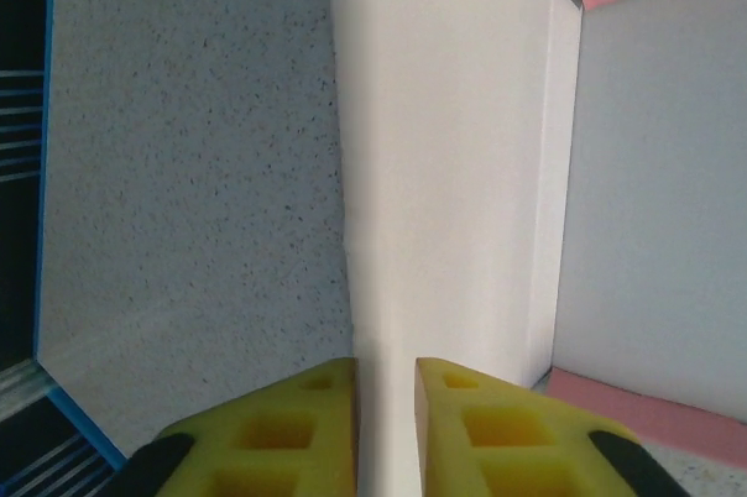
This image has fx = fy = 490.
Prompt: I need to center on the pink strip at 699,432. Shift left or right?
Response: right

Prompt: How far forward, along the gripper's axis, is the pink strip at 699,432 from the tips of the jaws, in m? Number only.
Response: 0.081

